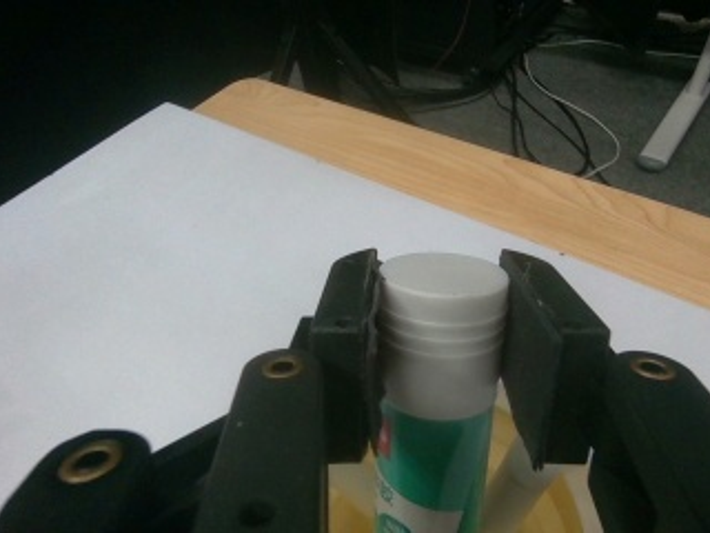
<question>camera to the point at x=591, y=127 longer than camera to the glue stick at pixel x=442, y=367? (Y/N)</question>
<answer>Y.</answer>
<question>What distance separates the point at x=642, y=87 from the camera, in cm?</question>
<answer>144 cm.</answer>
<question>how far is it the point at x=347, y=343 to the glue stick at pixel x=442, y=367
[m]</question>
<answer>0.02 m.</answer>
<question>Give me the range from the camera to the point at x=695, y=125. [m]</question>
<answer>1.29 m.</answer>
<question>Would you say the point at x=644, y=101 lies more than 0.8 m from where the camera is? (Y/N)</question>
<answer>Y.</answer>
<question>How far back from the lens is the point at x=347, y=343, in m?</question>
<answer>0.07 m.</answer>
